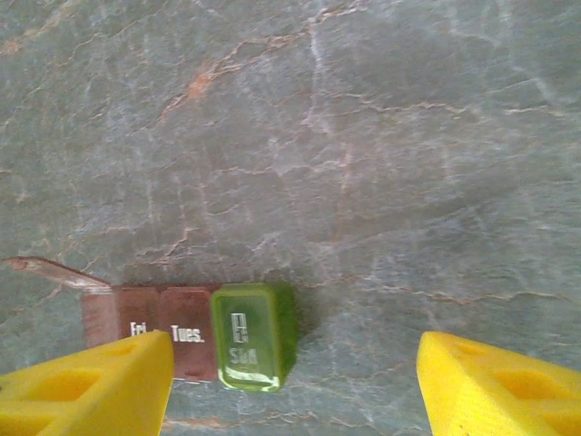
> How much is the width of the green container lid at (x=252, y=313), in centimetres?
3.4 centimetres.
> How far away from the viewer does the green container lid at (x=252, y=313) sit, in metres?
0.136 metres.
